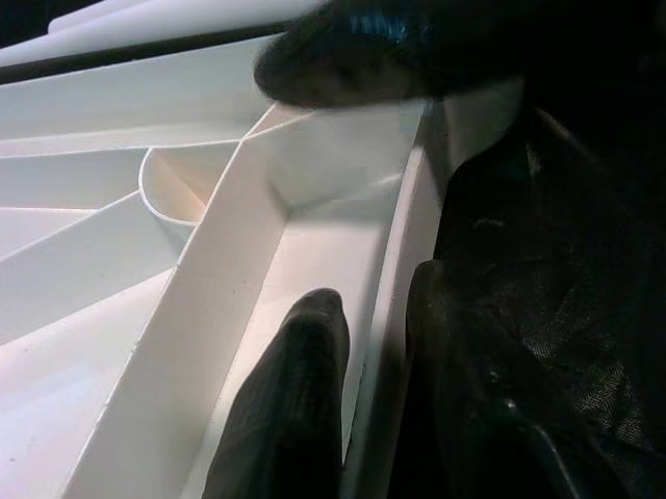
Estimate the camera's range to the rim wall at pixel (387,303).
3.5 in.
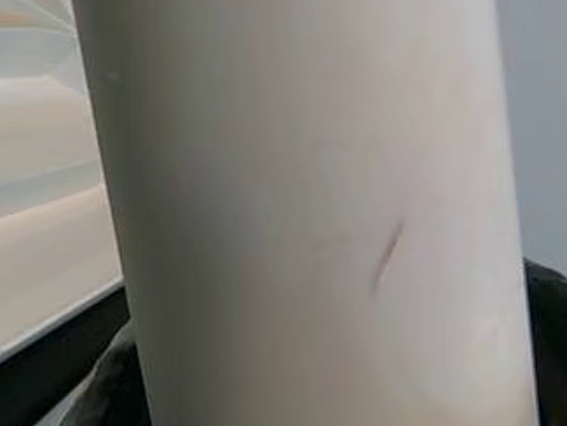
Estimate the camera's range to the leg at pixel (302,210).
2.1 in.
